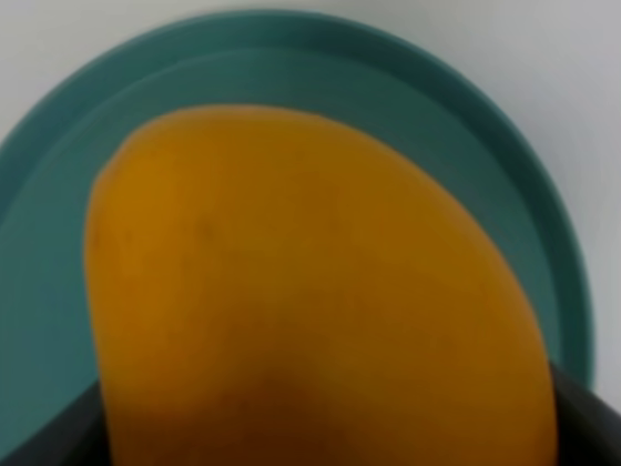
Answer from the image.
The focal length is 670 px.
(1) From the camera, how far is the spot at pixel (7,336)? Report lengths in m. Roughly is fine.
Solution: Somewhere near 0.24 m.
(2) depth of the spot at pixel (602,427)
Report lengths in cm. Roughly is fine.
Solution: 9 cm from the camera.
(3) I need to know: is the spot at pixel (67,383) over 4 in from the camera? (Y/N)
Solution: Y.
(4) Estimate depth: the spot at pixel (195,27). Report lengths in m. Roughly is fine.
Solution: Maybe 0.25 m.
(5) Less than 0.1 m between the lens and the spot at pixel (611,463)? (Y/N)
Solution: Y.
